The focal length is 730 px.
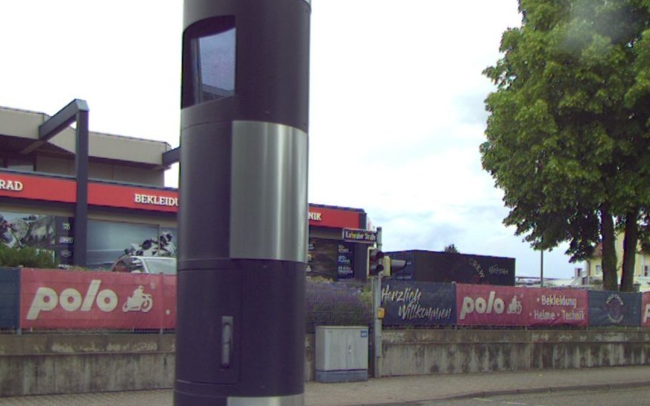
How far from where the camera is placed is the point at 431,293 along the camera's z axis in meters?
17.2

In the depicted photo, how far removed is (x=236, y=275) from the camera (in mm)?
2277

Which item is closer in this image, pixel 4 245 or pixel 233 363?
pixel 233 363

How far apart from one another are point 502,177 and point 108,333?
20429 millimetres

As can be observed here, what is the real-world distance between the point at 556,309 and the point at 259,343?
61.3 ft

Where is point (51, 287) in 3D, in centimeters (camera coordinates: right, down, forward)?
(-456, 134, 1180)

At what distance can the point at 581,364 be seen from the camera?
19008 millimetres

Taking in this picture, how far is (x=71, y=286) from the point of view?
12025 mm

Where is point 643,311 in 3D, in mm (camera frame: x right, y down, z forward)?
(9240, 3117, 22270)

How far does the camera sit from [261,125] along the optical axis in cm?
231

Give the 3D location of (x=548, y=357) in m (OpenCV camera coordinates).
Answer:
(5.72, 3.84, 19.23)

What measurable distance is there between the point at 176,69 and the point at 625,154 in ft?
100.0

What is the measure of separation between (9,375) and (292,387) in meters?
4.85

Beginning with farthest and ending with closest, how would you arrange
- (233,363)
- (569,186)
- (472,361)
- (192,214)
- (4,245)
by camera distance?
(569,186) > (4,245) > (472,361) > (192,214) > (233,363)

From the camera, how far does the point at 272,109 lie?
7.65ft

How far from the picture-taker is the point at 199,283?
2386 mm

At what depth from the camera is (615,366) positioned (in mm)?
18825

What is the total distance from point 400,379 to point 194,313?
41.8 feet

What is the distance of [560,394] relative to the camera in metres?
13.4

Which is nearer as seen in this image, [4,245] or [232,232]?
[232,232]

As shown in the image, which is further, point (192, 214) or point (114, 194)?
point (114, 194)

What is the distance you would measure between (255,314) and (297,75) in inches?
28.8

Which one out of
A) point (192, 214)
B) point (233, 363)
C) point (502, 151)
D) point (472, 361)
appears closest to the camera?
point (233, 363)
